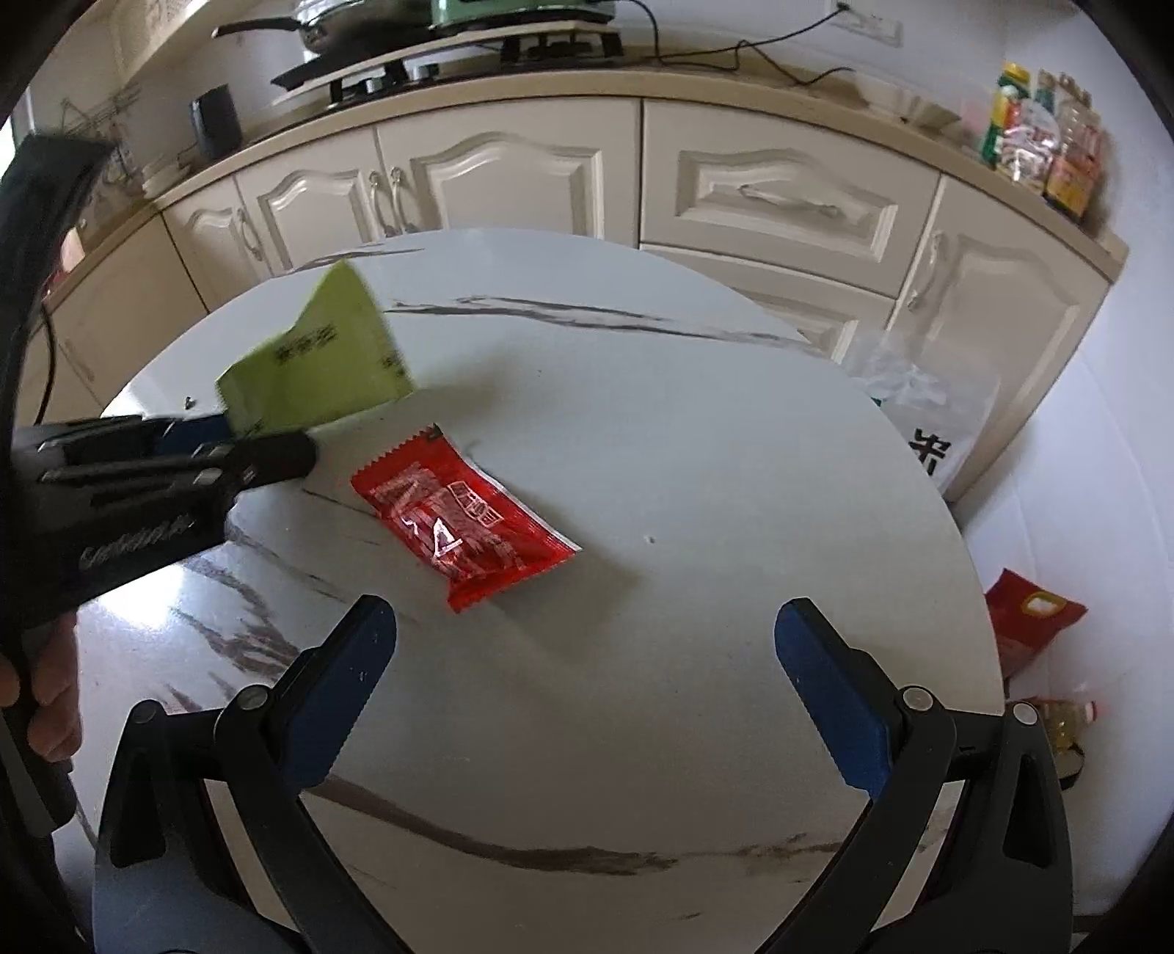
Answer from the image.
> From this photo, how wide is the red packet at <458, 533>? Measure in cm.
3.5 centimeters
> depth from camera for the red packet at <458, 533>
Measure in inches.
5.2 inches
